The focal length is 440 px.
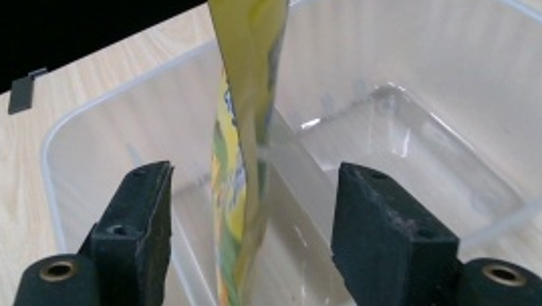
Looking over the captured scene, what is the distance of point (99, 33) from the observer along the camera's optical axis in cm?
89.5

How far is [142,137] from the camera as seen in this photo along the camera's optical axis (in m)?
0.25

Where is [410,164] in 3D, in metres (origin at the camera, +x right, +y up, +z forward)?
(0.085, -0.007, 0.286)

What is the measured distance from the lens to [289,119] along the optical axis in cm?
30.1

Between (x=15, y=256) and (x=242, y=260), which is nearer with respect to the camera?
(x=242, y=260)

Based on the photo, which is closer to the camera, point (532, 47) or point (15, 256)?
point (532, 47)

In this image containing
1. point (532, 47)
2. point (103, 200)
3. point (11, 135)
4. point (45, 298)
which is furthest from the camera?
point (11, 135)

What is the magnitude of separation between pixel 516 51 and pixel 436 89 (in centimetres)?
6.8

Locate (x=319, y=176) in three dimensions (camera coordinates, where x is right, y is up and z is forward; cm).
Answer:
(3.0, -1.5, 28.7)

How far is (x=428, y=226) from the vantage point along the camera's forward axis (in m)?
0.08

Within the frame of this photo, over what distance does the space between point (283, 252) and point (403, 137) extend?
0.363 ft

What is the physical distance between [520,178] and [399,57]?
0.10 m

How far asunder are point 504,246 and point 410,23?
139 mm

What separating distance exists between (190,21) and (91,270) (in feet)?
1.23

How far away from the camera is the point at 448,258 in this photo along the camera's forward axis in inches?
2.96

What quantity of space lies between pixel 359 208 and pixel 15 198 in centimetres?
30.4

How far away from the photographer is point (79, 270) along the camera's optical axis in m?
0.06

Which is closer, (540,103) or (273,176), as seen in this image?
(540,103)

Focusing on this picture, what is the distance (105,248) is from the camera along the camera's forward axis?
0.07 meters

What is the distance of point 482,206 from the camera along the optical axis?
26.2 centimetres

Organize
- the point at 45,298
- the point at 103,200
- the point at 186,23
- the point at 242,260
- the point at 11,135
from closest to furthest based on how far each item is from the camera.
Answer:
the point at 45,298, the point at 242,260, the point at 103,200, the point at 11,135, the point at 186,23

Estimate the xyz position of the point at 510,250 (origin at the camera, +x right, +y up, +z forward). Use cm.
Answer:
(12.4, -5.1, 24.6)

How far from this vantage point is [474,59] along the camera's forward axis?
260mm
